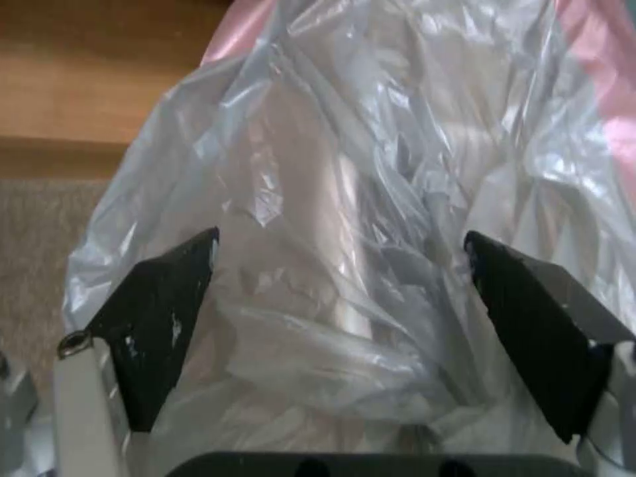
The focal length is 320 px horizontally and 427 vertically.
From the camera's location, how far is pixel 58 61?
1.085 ft

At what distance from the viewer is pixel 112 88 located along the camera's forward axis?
0.339 m

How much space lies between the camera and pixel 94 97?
329 mm

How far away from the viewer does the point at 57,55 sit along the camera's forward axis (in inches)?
13.13

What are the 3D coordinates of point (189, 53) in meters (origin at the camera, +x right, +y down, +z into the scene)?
(-0.155, -0.168, 0.389)

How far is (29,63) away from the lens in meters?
0.320

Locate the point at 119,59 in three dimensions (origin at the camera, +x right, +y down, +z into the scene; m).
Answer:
(-0.220, -0.149, 0.355)

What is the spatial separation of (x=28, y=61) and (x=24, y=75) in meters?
0.015

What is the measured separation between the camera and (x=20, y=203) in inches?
13.44

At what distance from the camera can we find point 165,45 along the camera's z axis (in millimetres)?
382

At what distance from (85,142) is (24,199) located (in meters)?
0.101

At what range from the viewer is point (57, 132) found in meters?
0.305

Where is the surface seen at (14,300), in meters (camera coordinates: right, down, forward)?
(-0.302, 0.046, 0.319)

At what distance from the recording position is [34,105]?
1.009 feet
